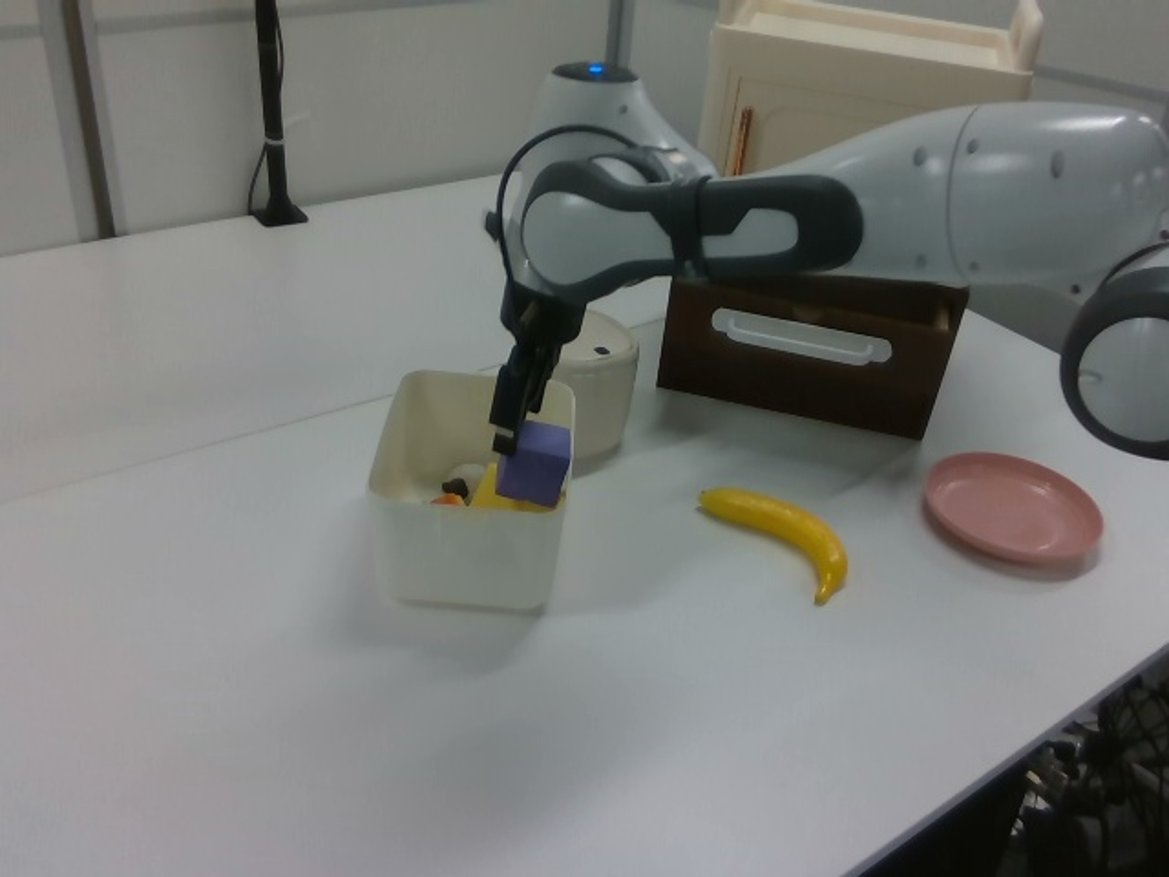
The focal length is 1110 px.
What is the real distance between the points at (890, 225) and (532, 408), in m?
0.489
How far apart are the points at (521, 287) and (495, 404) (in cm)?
10.4
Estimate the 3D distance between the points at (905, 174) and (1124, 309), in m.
0.157
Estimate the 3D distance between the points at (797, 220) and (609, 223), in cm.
13.3
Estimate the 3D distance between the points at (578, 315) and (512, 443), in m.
0.138
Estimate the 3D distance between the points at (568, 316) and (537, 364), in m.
0.057
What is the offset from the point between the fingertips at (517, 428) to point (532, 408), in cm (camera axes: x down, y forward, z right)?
-2.0, 2.9, 1.3
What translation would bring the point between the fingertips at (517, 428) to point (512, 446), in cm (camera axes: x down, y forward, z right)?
1.7, -4.2, -0.3
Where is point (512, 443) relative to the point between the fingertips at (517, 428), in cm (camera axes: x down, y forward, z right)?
1.4, -4.5, -0.2
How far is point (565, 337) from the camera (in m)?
0.974
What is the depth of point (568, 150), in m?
0.862
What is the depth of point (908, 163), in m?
0.675
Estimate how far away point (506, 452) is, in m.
1.025
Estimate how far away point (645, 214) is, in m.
0.743
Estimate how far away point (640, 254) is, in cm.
75.6
